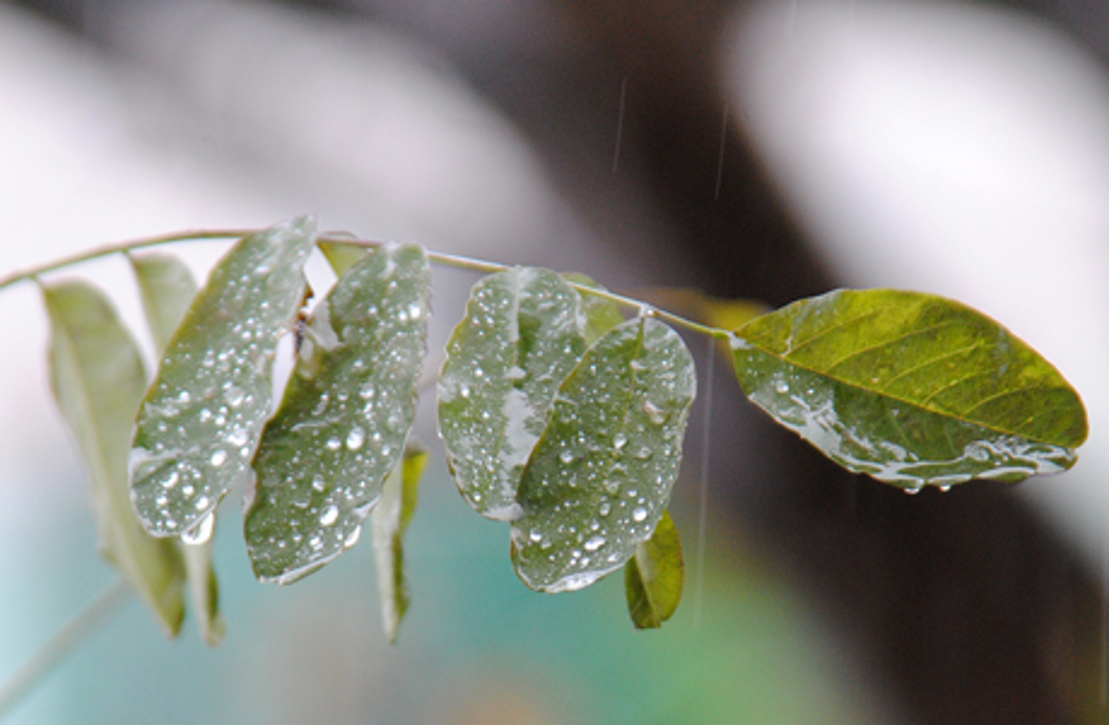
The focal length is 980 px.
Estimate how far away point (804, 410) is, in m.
0.072
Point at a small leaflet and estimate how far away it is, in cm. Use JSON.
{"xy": [162, 326], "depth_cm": 10.1}
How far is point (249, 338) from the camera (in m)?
0.069
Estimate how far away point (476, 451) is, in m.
0.067
